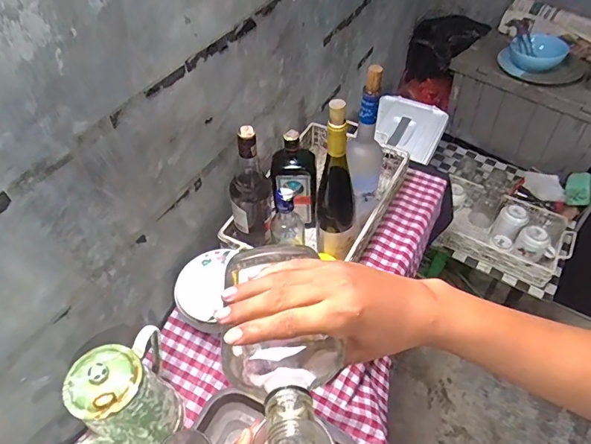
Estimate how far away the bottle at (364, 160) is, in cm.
73.4
